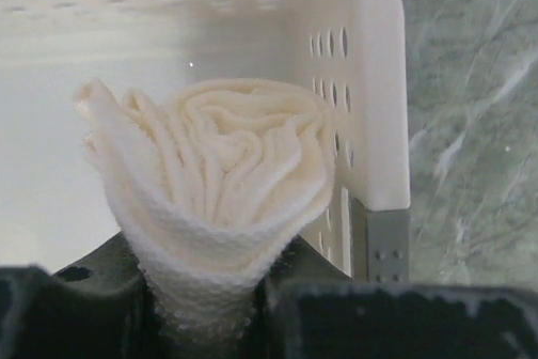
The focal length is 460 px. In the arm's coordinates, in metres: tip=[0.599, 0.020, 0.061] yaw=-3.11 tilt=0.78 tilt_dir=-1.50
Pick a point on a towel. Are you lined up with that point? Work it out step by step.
Towel: pixel (214, 160)
Where the gripper would land if lowered vertically: (223, 186)
Gap right in the image ~ 0.003 m
Gap up in the image ~ 0.018 m
Image right, in the arm's axes = (cos(yaw), sin(yaw)) = (cos(-3.11), sin(-3.11)) = (-1.000, -0.032)
Image up, in the arm's axes = (-sin(yaw), cos(yaw)) = (0.032, -1.000)
Move = gap right * image right + gap up * image up = 0.003 * (-1.000, -0.032) + 0.018 * (0.032, -1.000) = (-0.002, -0.018) m
Target = tip + move = (0.599, 0.020) + (-0.002, -0.018) = (0.597, 0.002) m
Distance to move = sqrt((-0.002)**2 + (-0.018)**2) = 0.018 m
Lined up (within 0.02 m)? 0.018 < 0.02, so yes
